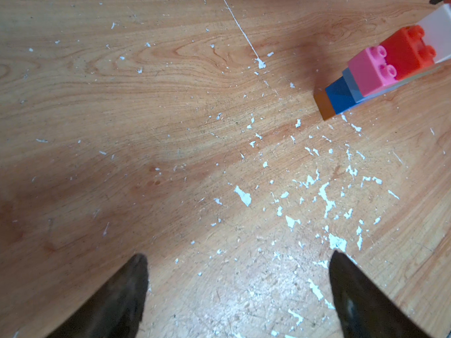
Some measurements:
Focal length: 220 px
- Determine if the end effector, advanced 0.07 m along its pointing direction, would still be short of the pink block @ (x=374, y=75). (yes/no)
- Yes.
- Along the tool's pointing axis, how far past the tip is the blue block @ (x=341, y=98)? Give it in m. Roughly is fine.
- Around 0.17 m.
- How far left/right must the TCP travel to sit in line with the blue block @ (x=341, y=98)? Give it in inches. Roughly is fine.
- 4 in right.
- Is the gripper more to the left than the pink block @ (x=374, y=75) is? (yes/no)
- Yes.
